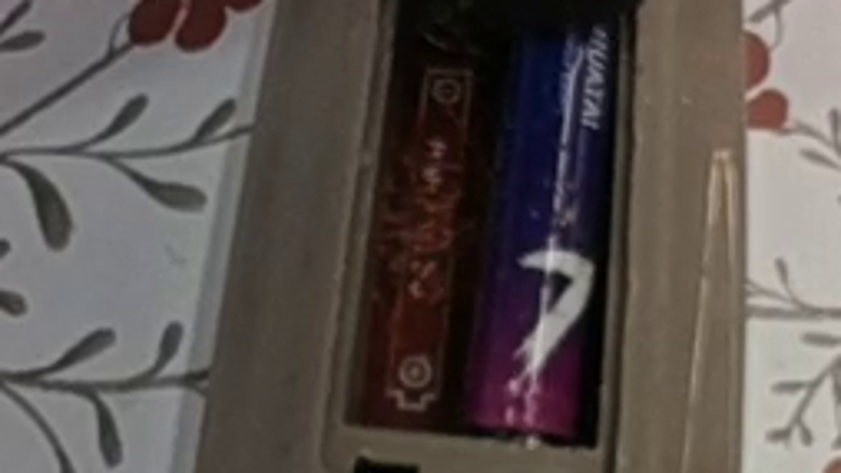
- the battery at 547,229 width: 10 millimetres
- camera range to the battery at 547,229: 96 millimetres
